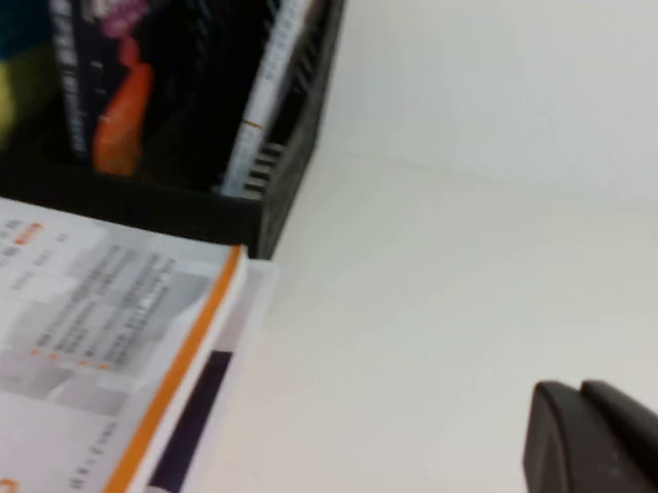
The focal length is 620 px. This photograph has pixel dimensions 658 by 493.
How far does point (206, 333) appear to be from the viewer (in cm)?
29.7

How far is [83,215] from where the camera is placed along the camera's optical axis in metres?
0.396

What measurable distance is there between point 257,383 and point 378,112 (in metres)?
0.325

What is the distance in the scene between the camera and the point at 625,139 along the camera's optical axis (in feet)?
1.913

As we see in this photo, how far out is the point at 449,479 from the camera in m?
0.346

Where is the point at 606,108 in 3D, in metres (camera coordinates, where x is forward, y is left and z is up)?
(0.570, -0.252, 0.137)

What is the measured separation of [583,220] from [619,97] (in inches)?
4.46

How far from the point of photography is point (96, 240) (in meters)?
0.335

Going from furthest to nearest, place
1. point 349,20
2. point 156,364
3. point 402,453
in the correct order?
point 349,20, point 402,453, point 156,364

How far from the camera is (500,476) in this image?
0.352 metres

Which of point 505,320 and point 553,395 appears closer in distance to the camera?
point 553,395

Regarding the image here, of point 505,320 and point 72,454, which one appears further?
point 505,320

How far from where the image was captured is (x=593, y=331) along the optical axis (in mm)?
461

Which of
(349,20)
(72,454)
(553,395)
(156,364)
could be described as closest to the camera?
(553,395)

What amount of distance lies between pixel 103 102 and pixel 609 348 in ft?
1.274

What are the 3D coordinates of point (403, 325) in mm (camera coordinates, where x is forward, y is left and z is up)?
(440, -54, -46)

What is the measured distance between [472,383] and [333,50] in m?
0.324

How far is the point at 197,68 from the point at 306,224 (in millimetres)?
153

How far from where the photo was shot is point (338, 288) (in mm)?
462

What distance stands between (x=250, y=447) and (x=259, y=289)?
9.2 cm

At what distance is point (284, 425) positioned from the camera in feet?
1.182

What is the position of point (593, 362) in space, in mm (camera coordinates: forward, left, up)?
(435, -185, -71)

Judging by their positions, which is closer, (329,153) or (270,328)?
(270,328)
